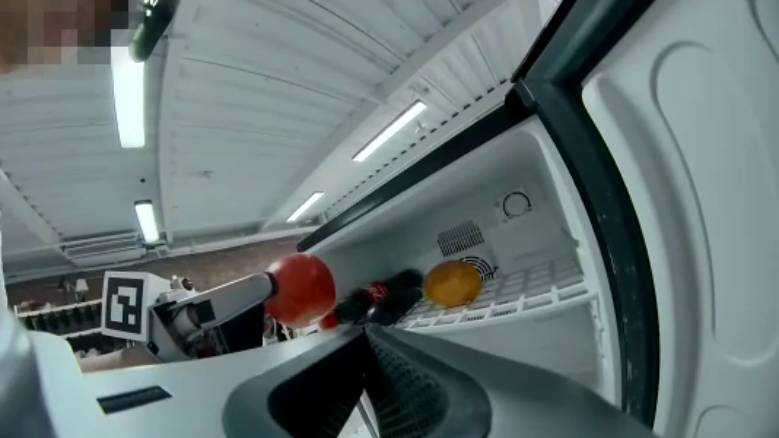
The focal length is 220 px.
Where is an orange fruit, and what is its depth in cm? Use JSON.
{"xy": [452, 282], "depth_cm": 26.3}
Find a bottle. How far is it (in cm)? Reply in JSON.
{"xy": [382, 305], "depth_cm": 30.9}
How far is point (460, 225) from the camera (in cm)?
39.5
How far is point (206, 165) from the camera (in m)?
2.244
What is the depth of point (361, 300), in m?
0.347
